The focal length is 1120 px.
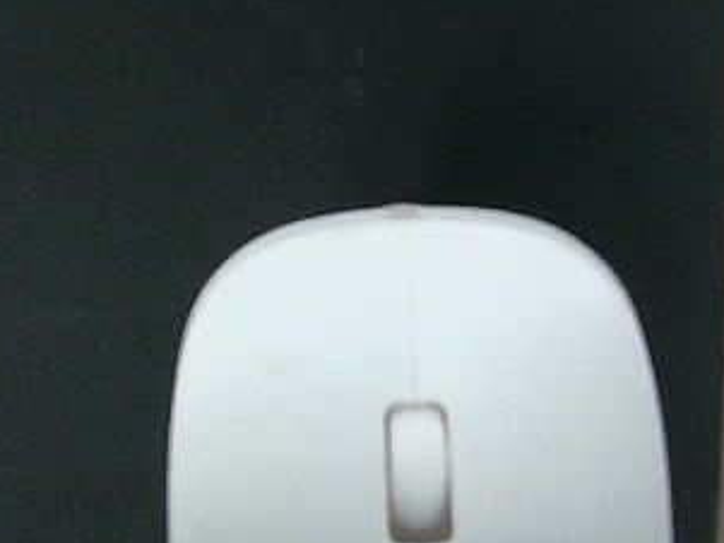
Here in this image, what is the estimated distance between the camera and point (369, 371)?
129 millimetres

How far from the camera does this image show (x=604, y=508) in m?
0.133

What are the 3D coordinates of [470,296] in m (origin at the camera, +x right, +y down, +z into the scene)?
(0.013, 0.003, 0.130)

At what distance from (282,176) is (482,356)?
6.3 centimetres

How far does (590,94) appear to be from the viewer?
0.183m

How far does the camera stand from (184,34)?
17.7 centimetres

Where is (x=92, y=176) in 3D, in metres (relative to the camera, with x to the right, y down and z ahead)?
(-0.043, -0.015, 0.179)

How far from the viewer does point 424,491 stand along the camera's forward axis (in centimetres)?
13.1

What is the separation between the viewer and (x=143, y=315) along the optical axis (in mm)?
182

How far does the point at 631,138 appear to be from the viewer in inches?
7.25

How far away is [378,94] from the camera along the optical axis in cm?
18.0

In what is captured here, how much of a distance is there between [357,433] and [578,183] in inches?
2.89

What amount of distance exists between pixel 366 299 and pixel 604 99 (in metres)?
0.074

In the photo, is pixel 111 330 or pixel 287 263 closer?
pixel 287 263

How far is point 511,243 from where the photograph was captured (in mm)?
130

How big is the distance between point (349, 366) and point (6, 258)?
7.7 cm

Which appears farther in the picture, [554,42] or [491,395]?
[554,42]

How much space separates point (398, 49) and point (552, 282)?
63 millimetres

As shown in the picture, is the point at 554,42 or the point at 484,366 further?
the point at 554,42

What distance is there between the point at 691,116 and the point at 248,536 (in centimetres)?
10.3

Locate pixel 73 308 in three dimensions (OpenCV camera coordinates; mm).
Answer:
(-47, 6, 182)
